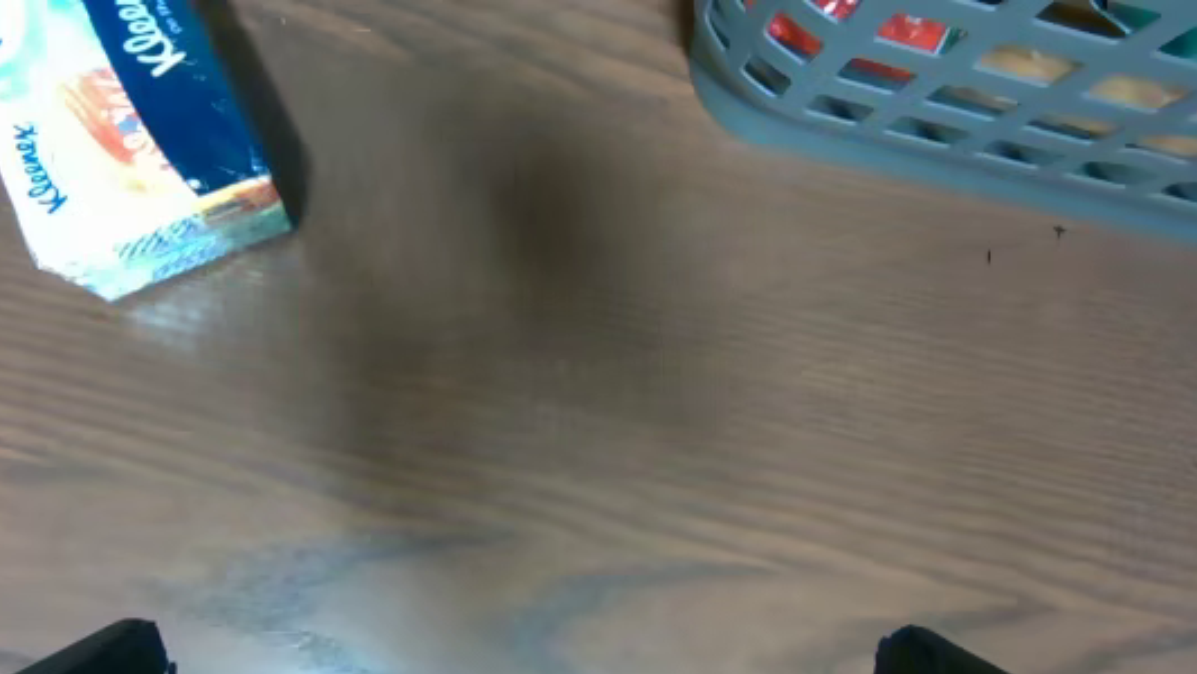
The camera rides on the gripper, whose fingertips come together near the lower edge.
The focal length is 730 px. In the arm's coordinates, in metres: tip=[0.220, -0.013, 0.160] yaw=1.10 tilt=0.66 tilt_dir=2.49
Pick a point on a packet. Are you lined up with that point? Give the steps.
Packet: at (133, 167)
Going straight down, the gripper lands at: (450, 587)
Error right in the image ≈ -0.103 m
Error up in the image ≈ 0.127 m
Image right, in the arm's axes = (cos(yaw), sin(yaw)) = (cos(1.10), sin(1.10)) = (0.454, 0.891)
Image up, in the arm's axes = (-sin(yaw), cos(yaw)) = (-0.891, 0.454)
Move = error right * image right + error up * image up = -0.103 * (0.454, 0.891) + 0.127 * (-0.891, 0.454) = (-0.160, -0.034) m
Goal = tip + move = (0.220, -0.013) + (-0.160, -0.034) = (0.060, -0.047) m
Distance to move = sqrt((-0.160)^2 + (-0.034)^2) = 0.164 m
Lined up (within 0.02 m)? 0.164 >= 0.02, so no
